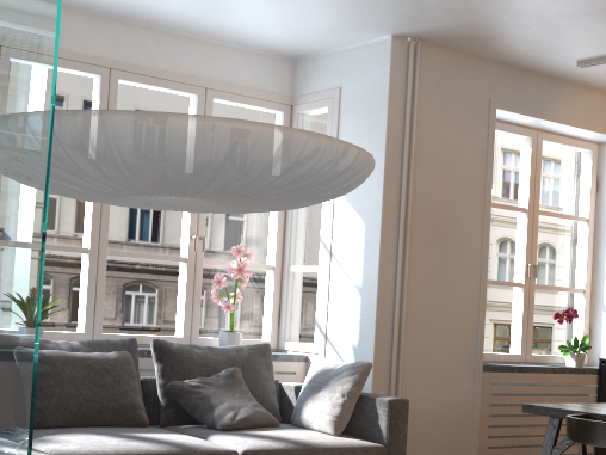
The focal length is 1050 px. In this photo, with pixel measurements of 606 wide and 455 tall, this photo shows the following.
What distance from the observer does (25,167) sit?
2.05 metres

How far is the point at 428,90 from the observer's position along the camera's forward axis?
6.66 m

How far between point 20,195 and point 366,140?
463 cm

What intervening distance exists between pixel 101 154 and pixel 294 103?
4.01m

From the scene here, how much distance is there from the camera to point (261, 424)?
566 centimetres

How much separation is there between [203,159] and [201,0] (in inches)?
115

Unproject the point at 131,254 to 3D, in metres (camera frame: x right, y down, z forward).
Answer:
(-1.05, 0.17, 6.40)

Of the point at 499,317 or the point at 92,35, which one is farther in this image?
the point at 499,317

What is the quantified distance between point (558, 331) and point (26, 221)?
5230 cm

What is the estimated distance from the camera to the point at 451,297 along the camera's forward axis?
674cm

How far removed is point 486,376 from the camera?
690 centimetres

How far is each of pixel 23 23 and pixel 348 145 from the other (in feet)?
5.12

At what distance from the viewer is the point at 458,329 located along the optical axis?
6.77m

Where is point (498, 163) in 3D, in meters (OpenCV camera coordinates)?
(9.54, -3.13, 52.55)

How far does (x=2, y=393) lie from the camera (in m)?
2.04

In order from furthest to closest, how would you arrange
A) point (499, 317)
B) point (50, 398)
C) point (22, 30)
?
point (499, 317)
point (50, 398)
point (22, 30)

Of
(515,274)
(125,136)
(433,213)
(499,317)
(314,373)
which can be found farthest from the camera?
(499,317)

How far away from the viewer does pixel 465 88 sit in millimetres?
6866

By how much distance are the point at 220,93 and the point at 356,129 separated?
916 mm

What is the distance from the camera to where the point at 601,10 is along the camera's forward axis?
5.80 m

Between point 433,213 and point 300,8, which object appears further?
point 433,213

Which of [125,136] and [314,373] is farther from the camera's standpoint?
[314,373]

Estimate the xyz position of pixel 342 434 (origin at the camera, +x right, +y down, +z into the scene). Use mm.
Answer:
(223, 1153, 5864)
